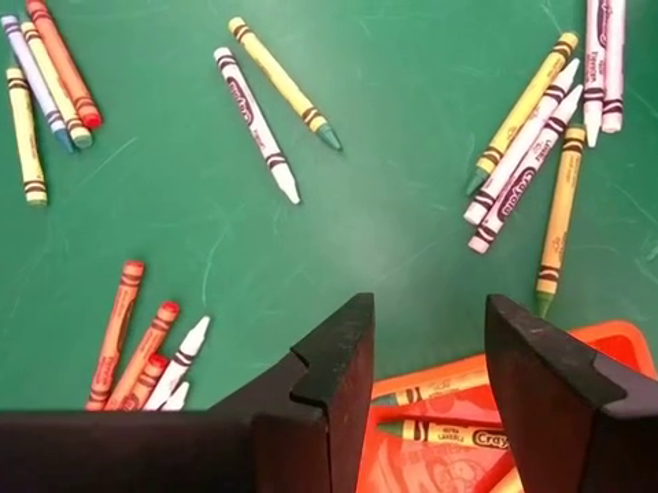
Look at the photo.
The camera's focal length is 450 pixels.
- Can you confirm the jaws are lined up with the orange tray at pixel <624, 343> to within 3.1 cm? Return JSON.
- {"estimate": false}
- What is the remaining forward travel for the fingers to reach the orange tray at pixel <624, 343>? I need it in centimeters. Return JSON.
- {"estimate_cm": 3.2}
